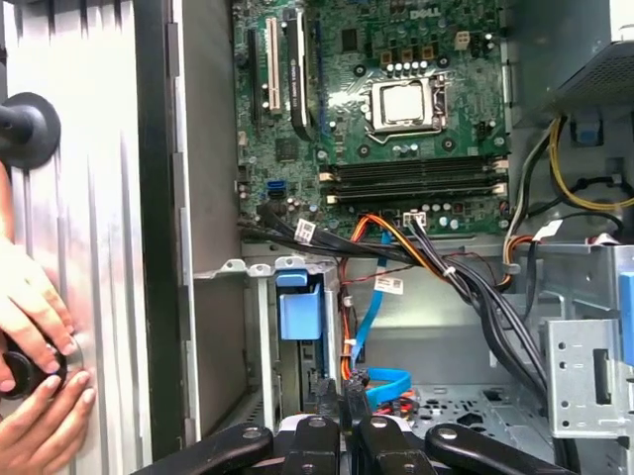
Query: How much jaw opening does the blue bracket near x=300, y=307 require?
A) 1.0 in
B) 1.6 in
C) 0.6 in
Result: A) 1.0 in
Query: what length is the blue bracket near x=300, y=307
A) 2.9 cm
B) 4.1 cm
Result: B) 4.1 cm
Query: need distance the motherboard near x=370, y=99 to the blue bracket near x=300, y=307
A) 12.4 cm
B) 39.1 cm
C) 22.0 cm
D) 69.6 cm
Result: C) 22.0 cm
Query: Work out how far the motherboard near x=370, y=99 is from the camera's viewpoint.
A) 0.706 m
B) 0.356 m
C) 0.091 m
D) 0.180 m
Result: B) 0.356 m
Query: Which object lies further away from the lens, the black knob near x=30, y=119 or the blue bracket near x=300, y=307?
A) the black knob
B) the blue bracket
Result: A) the black knob
